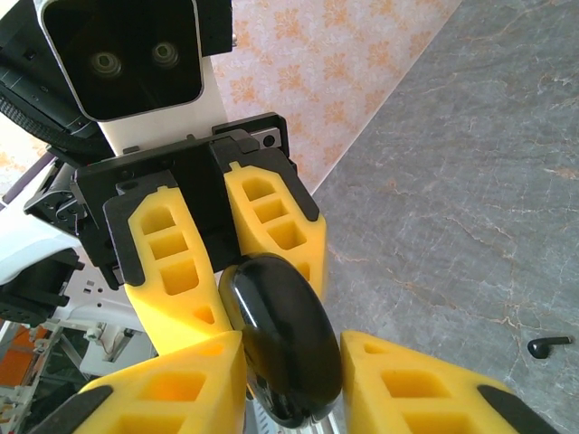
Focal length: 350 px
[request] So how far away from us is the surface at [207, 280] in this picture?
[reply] Around 0.106 m
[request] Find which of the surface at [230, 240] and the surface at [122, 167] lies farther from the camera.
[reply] The surface at [230, 240]
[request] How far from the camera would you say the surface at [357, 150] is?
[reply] Around 0.681 m
